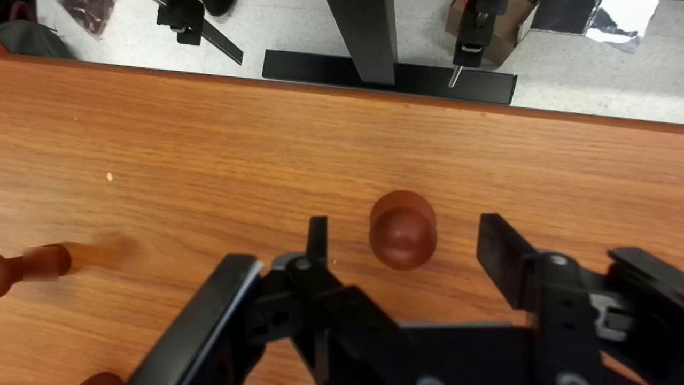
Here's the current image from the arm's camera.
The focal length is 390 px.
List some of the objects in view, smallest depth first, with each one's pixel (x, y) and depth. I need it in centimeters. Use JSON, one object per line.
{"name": "clear plastic bag", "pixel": [622, 25], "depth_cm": 23.9}
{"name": "black clamp", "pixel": [476, 25], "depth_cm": 29.1}
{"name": "black metal stand", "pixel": [185, 18], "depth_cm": 37.4}
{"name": "black metal stand", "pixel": [367, 28], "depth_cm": 58.5}
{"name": "gray bag", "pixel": [20, 37], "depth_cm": 100.5}

